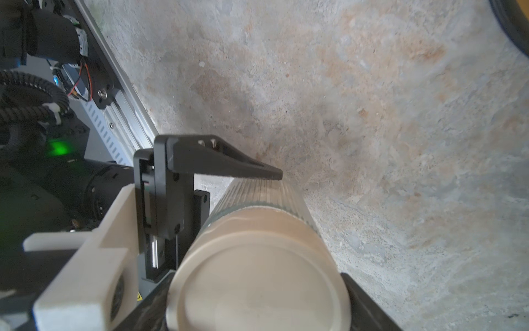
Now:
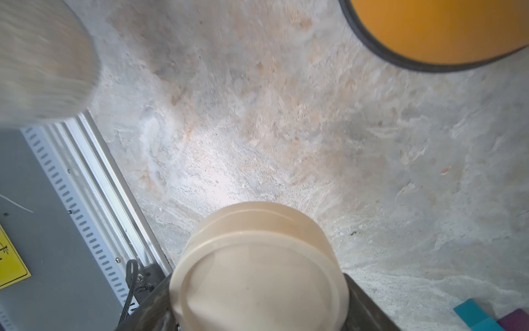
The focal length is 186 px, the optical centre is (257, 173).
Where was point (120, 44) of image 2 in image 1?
[206, 107]
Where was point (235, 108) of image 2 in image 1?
[331, 162]
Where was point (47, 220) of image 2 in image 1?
hidden
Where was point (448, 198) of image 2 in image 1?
out of view
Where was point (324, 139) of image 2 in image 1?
[462, 197]
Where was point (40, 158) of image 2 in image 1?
hidden
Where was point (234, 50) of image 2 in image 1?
[328, 98]
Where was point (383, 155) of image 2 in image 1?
out of view
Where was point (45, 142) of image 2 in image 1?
hidden
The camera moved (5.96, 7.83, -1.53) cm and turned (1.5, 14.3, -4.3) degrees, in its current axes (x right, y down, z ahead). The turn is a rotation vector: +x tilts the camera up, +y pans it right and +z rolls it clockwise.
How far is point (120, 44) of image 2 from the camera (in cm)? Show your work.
In image 1: (206, 107)
Lens distortion: small, but non-square pixels can throw off triangulation
Estimated depth ≈ 25.6 cm
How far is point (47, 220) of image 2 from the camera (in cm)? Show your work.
In image 1: hidden, so can't triangulate
Estimated depth ≈ 34.1 cm
